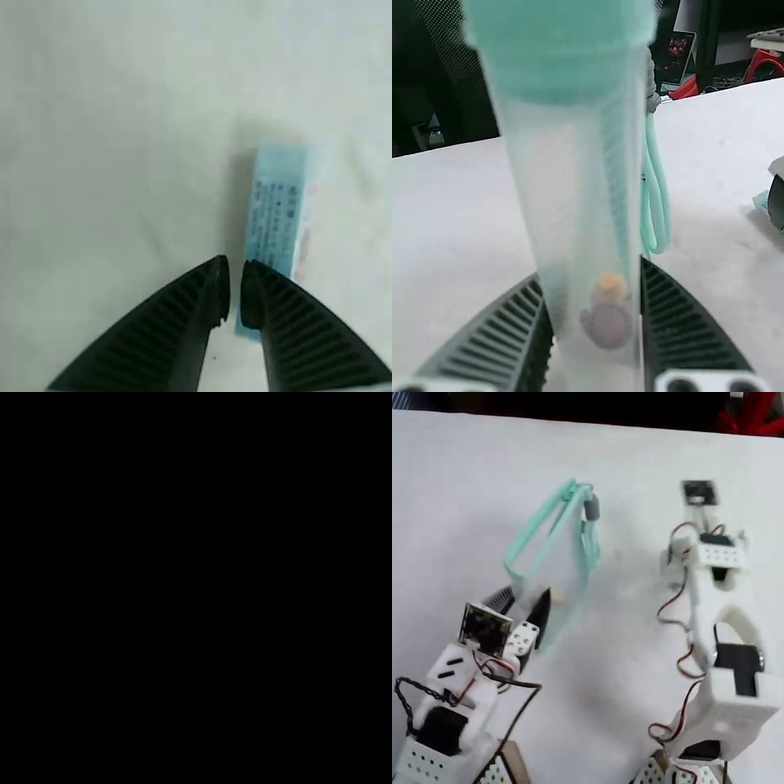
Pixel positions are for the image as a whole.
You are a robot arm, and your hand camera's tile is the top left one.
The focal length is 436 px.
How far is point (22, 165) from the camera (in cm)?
14.2
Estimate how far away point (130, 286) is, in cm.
14.8
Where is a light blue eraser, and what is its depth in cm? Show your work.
Location: (275, 219)
Edge pixels: (249, 206), (301, 212)
Apparent size = sqrt((301 - 249)^2 + (212 - 206)^2) = 52 px
Physical size: about 1.6 cm
Distance = focal length * physical size / apparent size = 436 * 1.6 / 52 = 13.4 cm
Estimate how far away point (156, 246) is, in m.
0.15
